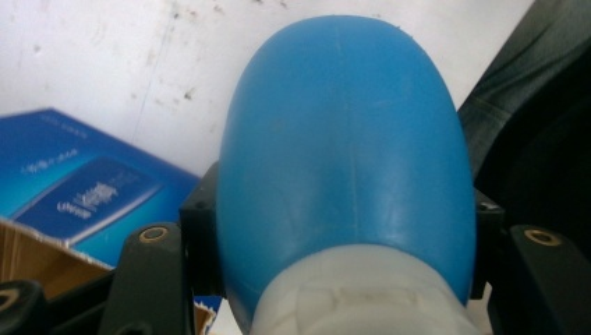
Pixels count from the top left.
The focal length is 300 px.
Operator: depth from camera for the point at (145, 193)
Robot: 0.275 m.
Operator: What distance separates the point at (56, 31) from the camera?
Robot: 0.296 m.
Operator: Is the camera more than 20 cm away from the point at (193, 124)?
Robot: Yes.
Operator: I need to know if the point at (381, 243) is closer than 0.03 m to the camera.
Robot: No.
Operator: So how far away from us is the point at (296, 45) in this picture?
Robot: 0.081 m.
